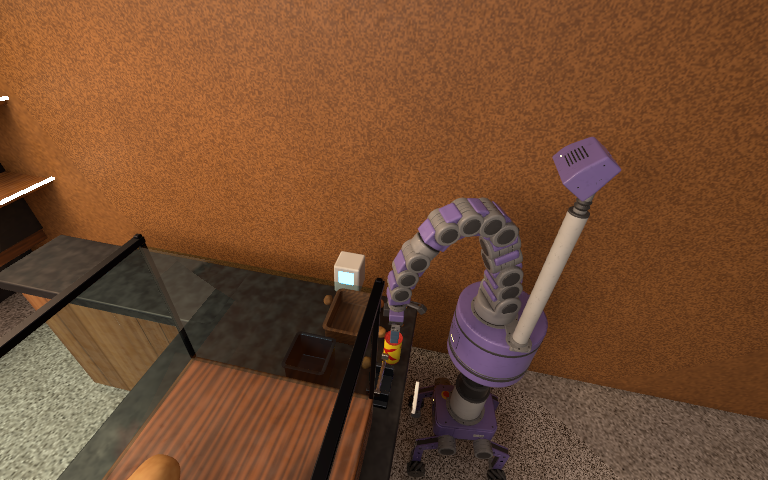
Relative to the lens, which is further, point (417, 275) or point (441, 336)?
point (441, 336)

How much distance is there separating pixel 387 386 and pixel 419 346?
4.285 feet

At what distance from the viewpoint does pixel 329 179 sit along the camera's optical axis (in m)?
1.850

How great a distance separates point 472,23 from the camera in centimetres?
132.0

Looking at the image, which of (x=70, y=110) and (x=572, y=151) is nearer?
(x=572, y=151)

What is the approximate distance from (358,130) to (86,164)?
69.46 inches

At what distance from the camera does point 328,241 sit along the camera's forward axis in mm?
2108

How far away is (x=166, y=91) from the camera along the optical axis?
173.9 cm

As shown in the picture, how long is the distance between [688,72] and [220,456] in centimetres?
198.3

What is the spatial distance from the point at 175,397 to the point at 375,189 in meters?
1.222

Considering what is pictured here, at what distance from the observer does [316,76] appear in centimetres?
155.0

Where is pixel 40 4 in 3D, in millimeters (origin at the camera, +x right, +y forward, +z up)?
(-1584, 1609, 1086)

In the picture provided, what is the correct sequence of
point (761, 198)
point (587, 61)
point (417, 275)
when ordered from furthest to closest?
point (761, 198) → point (587, 61) → point (417, 275)

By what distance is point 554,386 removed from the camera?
2.353 metres

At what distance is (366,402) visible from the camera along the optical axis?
106.8cm

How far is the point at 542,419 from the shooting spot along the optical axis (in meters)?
2.170

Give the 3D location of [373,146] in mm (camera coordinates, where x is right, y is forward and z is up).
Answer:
(-51, 1691, 453)

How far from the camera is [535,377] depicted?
2399 mm

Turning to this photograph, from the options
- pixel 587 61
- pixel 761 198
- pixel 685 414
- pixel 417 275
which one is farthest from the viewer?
pixel 685 414

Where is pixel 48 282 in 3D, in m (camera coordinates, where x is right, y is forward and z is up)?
(-1.530, 1.592, -0.194)

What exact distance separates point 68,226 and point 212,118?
5.499ft

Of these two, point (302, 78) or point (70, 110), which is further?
point (70, 110)

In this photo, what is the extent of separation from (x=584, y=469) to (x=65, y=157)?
3.562 meters
